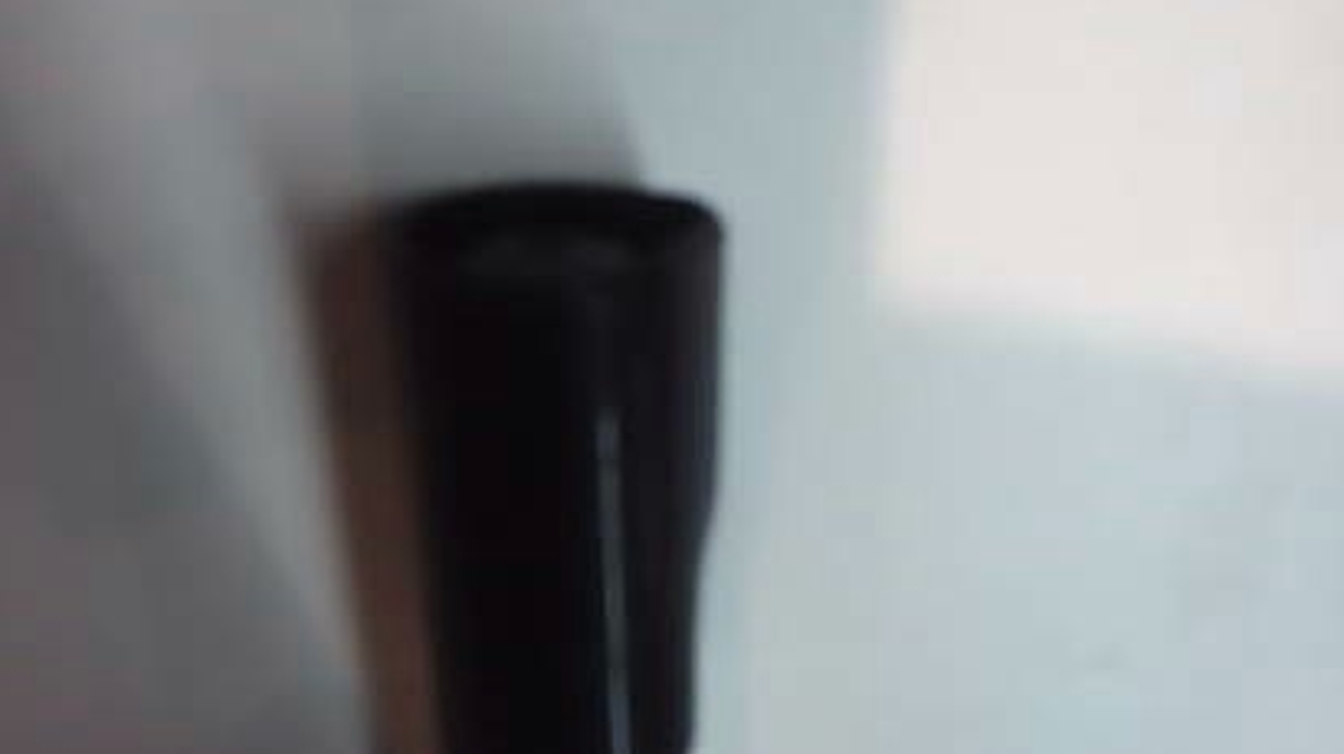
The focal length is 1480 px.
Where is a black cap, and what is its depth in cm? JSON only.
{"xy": [555, 303], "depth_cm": 6.9}
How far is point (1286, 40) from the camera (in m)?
0.085
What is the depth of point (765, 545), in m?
0.093
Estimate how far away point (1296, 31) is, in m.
0.085
